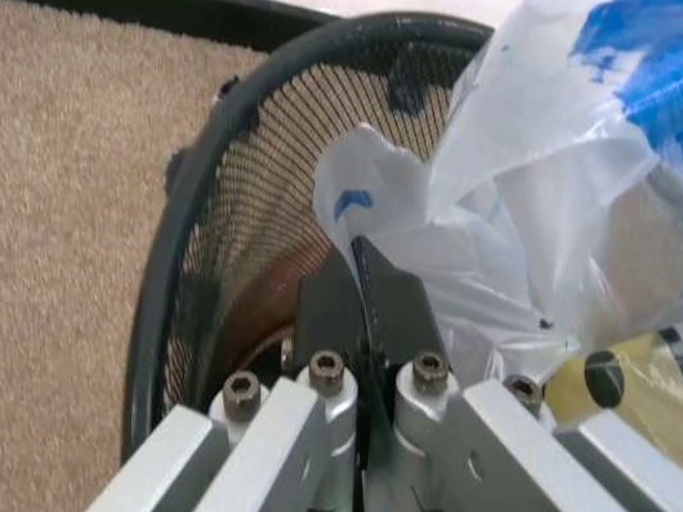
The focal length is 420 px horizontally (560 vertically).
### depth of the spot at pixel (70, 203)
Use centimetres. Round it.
approximately 35 centimetres

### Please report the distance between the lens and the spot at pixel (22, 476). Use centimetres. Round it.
approximately 28 centimetres

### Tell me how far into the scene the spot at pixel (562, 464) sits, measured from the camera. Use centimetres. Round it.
approximately 7 centimetres

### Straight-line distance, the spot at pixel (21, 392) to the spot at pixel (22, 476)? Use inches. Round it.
approximately 2 inches

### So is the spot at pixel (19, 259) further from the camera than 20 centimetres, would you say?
yep

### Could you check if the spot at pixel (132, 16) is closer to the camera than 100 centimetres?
yep

